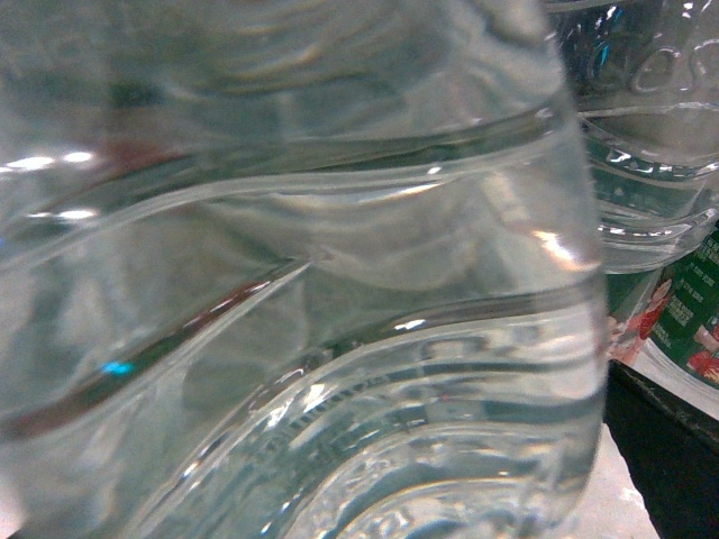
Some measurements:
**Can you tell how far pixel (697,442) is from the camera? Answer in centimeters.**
Estimated at 7.3 cm.

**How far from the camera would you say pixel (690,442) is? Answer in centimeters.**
Around 7.4 cm.

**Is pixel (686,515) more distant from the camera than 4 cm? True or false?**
True.

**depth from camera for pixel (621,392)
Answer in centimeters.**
Looks like 8.7 cm.

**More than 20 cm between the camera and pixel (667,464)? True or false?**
False.

